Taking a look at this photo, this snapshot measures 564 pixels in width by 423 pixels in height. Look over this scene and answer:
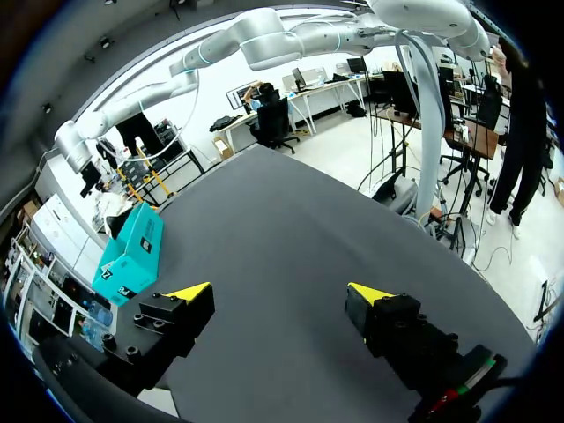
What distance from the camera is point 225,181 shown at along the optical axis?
86.6 centimetres

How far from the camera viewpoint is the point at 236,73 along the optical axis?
245.1 centimetres

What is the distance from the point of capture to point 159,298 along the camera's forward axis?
6.9cm

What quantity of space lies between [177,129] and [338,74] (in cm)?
348.9

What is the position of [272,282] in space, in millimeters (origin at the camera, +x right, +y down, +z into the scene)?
(-17, 141, 379)

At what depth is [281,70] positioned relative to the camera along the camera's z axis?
2.716m

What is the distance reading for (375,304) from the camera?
7.2 centimetres

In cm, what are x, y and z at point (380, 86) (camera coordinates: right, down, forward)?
(223.0, -289.4, 297.0)

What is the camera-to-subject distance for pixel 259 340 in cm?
29.0

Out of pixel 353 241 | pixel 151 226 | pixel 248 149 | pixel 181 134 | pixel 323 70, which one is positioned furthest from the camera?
pixel 323 70

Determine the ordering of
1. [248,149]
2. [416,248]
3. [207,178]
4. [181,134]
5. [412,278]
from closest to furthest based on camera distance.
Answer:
[412,278] < [416,248] < [207,178] < [248,149] < [181,134]

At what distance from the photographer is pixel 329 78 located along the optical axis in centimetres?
309.5

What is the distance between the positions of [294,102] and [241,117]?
3.616ft

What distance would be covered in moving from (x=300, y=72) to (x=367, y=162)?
1.988 meters

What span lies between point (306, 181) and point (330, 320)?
0.436 meters

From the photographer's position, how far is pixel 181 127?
8.316ft

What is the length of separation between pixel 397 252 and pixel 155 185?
3714 mm

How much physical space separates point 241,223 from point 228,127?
7.772 feet

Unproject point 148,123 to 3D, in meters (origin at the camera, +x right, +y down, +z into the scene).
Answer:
(-1.609, -1.125, 1.637)

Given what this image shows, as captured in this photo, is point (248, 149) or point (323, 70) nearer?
point (248, 149)

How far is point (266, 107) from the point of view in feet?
6.559

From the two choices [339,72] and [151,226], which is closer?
[151,226]

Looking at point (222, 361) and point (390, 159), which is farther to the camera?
point (390, 159)
